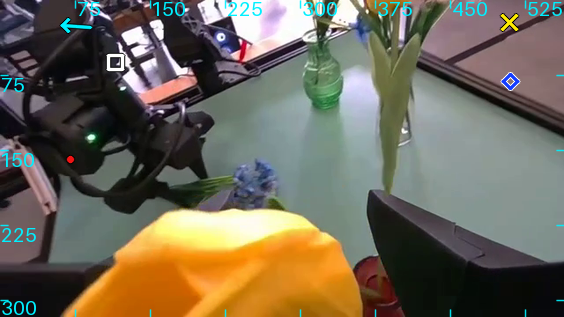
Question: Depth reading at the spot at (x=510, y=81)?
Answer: 172.0 cm.

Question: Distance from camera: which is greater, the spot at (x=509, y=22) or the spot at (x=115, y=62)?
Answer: The spot at (x=509, y=22).

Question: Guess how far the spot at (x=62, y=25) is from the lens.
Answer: 29.2 cm.

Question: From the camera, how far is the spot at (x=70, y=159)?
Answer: 28.7 cm.

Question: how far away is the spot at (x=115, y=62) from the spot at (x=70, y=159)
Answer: 11.5 cm.

